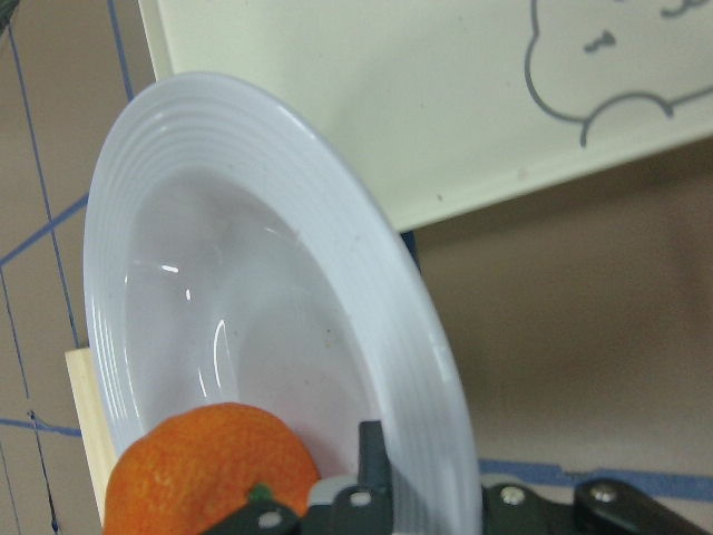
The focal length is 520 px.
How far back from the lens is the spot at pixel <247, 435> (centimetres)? 17.2
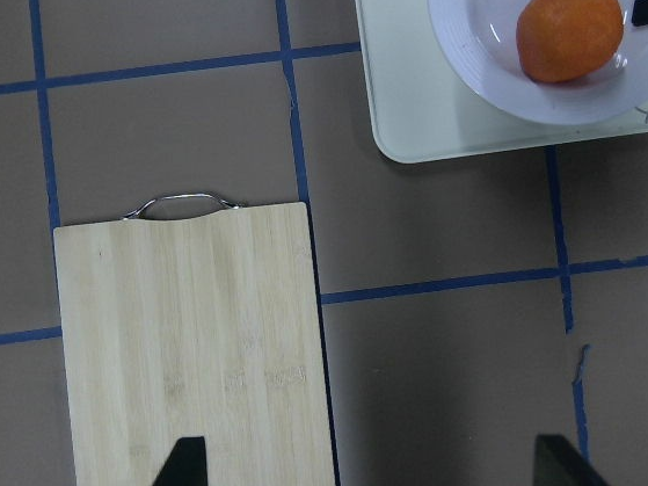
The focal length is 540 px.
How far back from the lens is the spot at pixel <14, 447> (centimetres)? 51.0
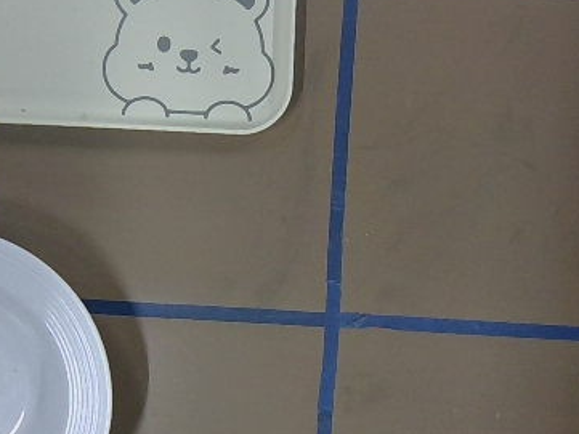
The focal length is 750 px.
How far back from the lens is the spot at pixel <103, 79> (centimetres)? 50.9
